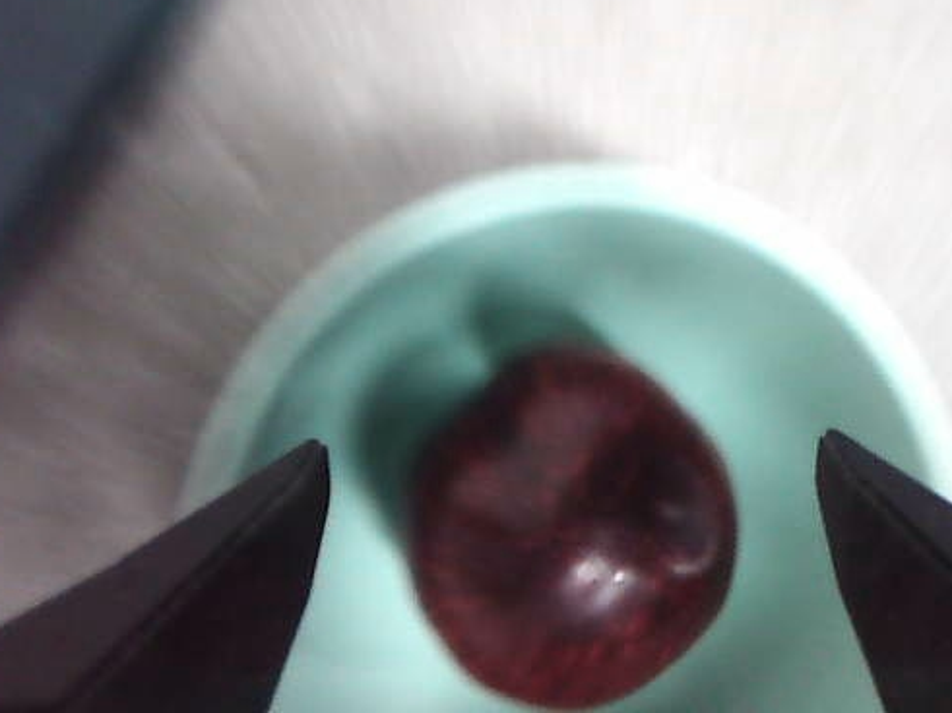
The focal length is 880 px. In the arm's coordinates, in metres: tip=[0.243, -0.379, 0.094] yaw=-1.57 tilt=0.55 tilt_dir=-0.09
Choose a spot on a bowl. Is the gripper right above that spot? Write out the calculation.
Bowl: pixel (371, 345)
Spot straight below the gripper: (580, 457)
Gap right in the image ≈ -0.039 m
Gap up in the image ≈ 0.021 m
Image right, in the arm's axes = (cos(yaw), sin(yaw)) = (cos(-1.57), sin(-1.57)) = (0.001, -1.000)
Image up, in the arm's axes = (-sin(yaw), cos(yaw)) = (1.000, 0.001)
Move = gap right * image right + gap up * image up = -0.039 * (0.001, -1.000) + 0.021 * (1.000, 0.001) = (0.021, 0.039) m
Goal = tip + move = (0.243, -0.379) + (0.021, 0.039) = (0.264, -0.340) m
Distance to move = sqrt(0.021^2 + 0.039^2) = 0.044 m
Lined up (within 0.02 m)? 0.044 >= 0.02, so no
